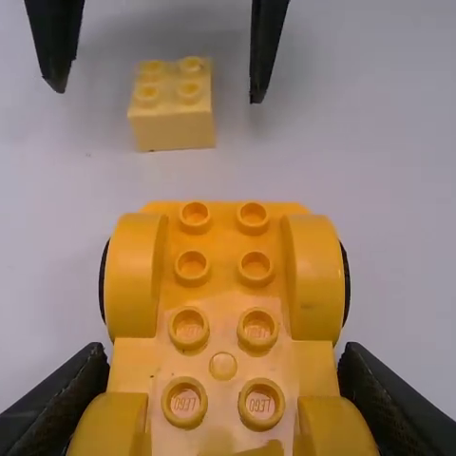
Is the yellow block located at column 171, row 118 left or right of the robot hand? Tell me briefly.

The yellow block located at column 171, row 118? left.

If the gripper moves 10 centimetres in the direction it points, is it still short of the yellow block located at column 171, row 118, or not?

nope

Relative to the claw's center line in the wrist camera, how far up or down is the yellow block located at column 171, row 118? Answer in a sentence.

Offset is 4.9 centimetres up.

